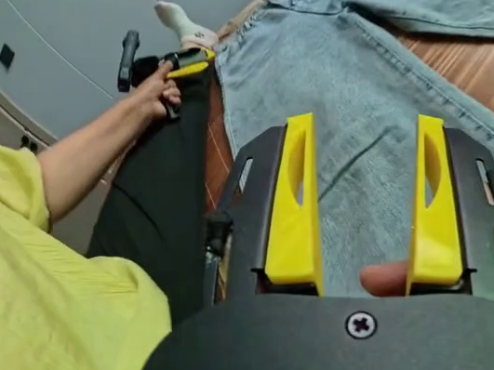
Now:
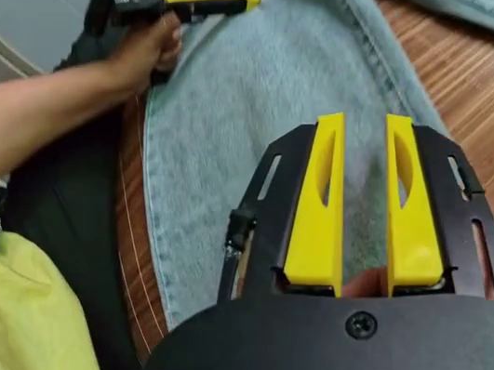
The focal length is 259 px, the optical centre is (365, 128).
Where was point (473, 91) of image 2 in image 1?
[461, 59]
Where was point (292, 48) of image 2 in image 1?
[340, 71]
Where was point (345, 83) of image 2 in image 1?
[381, 79]
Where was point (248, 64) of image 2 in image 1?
[312, 88]
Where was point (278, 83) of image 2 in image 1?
[337, 91]
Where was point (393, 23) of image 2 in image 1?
[401, 40]
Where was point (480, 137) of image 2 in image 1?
[472, 81]
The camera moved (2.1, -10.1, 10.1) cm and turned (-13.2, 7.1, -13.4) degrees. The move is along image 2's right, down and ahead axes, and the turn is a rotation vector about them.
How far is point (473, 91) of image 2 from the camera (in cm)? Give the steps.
In image 1: (461, 59)
Lens distortion: too large to triangulate
Depth ≈ 20.0 cm
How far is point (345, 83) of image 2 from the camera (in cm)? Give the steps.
In image 1: (381, 79)
Lens distortion: small
With the camera's turn undone = (381, 79) rotated by (13.2, -7.1, 13.4) degrees = (368, 16)
Disparity in y = 16 - 83 = -67 px
Pixels from centre = 16 - 128 = -112 px
Depth = (focal length * move down - pixels from centre * move ahead) / disparity = (259 * (-10.1) - (-112) * 10.1) / (-67) = (-2615.9 - (-1131.2)) / (-67) = -1484.7 / (-67) = 22.2 cm
